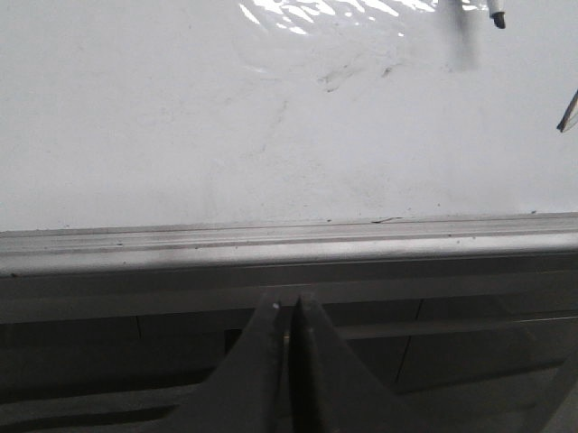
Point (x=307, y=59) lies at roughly 22 cm from the camera.
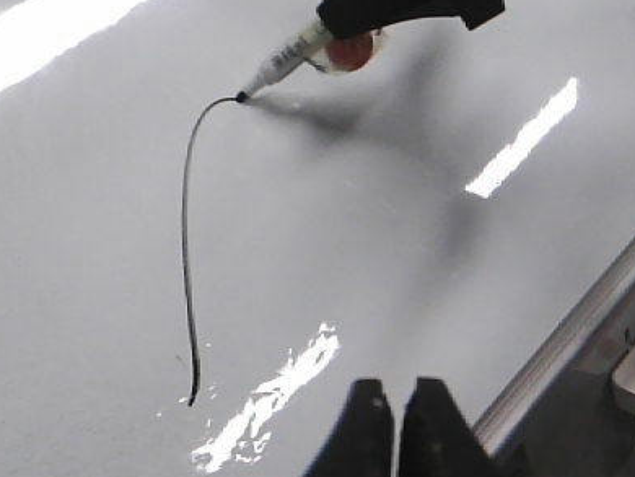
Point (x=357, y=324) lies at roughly 43 cm from the camera.
